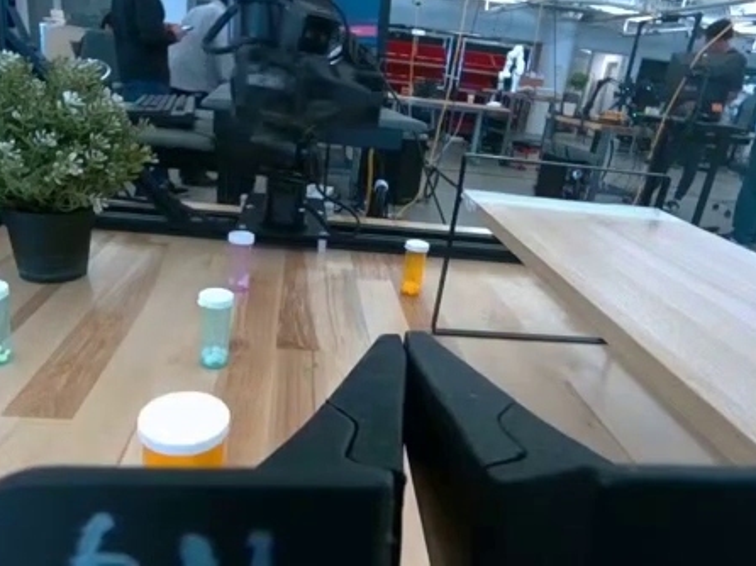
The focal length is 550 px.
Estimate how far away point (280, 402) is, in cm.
41.3
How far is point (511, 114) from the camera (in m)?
4.143
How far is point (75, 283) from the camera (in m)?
0.563
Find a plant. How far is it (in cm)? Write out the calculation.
Pixel: (36, 148)
Edges: (32, 210), (53, 62)
Size in the image = √((53 - 32)² + (210 - 62)²) = 149 px
Real size ≈ 14.0 cm
Depth = focal length × real size / size in the image = 550 × 14.0 / 149 = 51.7 cm
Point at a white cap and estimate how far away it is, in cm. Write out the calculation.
Pixel: (183, 421)
Edges: (138, 423), (227, 423)
Size in the image = 227 - 138 = 89 px
Real size ≈ 4.3 cm
Depth = focal length × real size / size in the image = 550 × 4.3 / 89 = 26.6 cm
